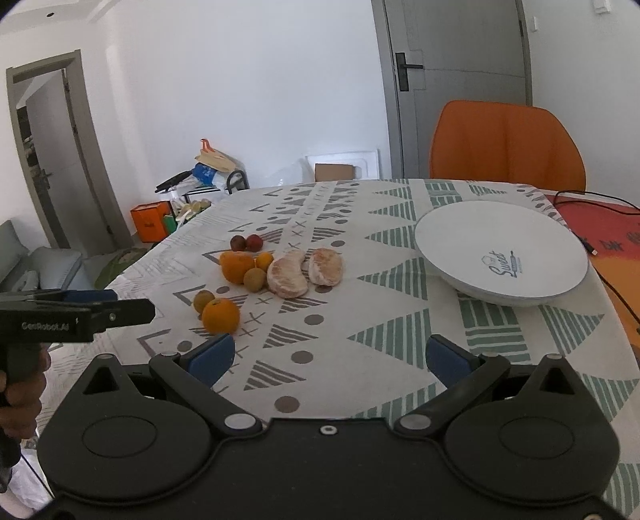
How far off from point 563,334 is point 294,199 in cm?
49.4

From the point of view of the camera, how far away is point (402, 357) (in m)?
0.227

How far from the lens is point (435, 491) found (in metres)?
0.036

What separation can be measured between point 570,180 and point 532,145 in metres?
0.147

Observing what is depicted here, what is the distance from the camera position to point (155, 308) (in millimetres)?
329

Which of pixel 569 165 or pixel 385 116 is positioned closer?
pixel 569 165

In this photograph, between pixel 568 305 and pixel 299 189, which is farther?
pixel 299 189

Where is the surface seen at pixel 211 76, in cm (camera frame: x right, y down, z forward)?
(-79.5, -127.8, 162.0)

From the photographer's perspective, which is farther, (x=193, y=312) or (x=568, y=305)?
(x=193, y=312)

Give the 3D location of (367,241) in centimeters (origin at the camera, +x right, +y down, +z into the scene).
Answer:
(4.9, -3.0, 38.4)

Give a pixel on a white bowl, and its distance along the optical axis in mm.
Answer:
(459, 239), 336 mm

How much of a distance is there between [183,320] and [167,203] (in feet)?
7.235

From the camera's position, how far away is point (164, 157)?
80.26 inches

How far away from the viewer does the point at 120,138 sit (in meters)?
2.013

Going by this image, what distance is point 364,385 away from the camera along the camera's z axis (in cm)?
21.0

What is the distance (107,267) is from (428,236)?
274.9cm

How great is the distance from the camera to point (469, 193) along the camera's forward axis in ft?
1.580

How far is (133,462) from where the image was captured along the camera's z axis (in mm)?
37
